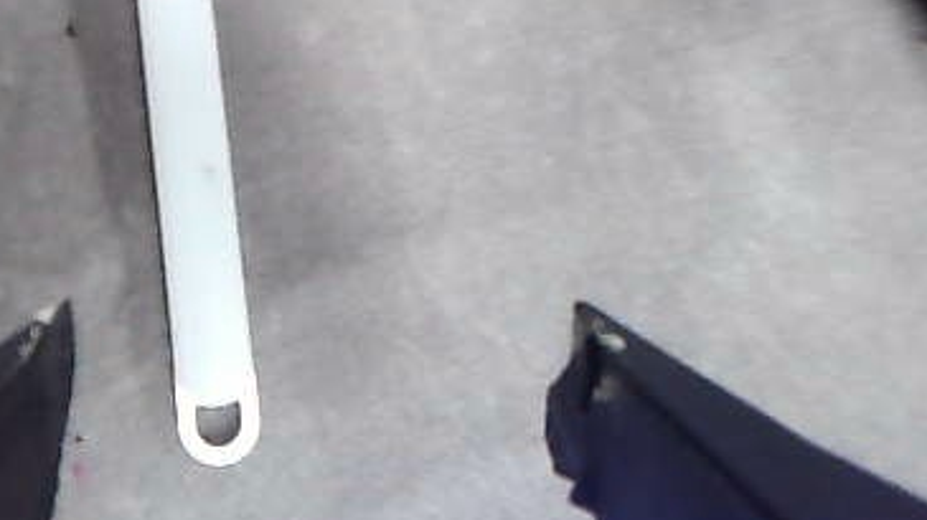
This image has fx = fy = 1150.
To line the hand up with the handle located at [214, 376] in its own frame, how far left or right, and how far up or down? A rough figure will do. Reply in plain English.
To center the handle located at [214, 376] on the tool axis, the gripper moves 26 millimetres left and 84 millimetres down.

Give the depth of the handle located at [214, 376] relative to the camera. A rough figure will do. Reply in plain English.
The estimated depth of the handle located at [214, 376] from the camera is 274 millimetres.

